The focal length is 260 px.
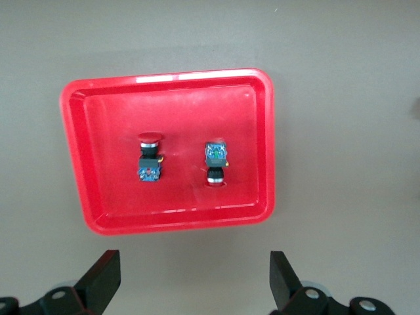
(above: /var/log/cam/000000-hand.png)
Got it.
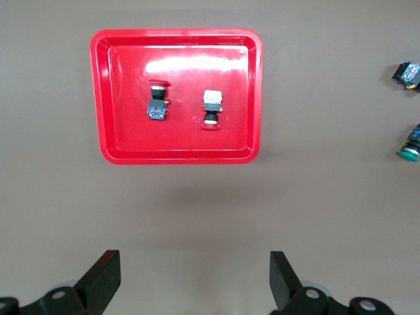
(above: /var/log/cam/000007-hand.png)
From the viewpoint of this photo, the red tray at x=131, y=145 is 21.8 inches away.
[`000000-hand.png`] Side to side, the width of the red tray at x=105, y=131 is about 13.1 inches.
